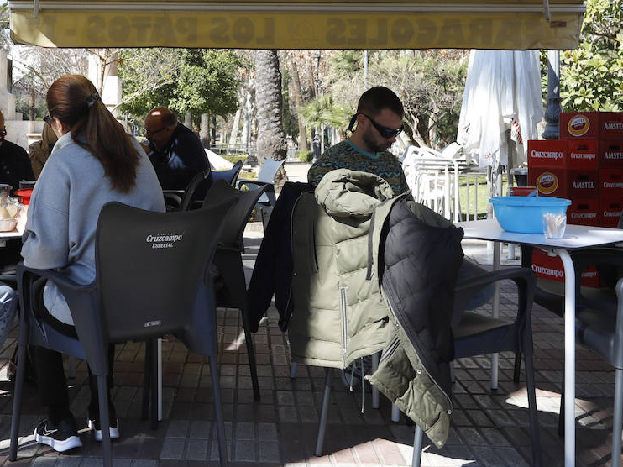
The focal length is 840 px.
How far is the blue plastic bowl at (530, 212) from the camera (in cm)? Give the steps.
Opposite edges: (489, 200), (571, 203)
Physical span ≈ 32.8 cm
Span in pixels = √((571 − 489)² + (203 − 200)²) = 82 px
Depth = focal length × physical span / span in pixels = 840 × 32.8 / 82 = 336.0 cm
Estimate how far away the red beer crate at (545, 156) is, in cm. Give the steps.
Opposite edges: (527, 153), (569, 153)
Physical span ≈ 35.5 cm
Span in pixels = 569 − 527 = 42 px
Depth = focal length × physical span / span in pixels = 840 × 35.5 / 42 = 710.0 cm
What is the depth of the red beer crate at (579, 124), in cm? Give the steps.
Opposite edges: (559, 124), (600, 124)
Physical span ≈ 33.9 cm
Span in pixels = 600 − 559 = 41 px
Depth = focal length × physical span / span in pixels = 840 × 33.9 / 41 = 694.5 cm
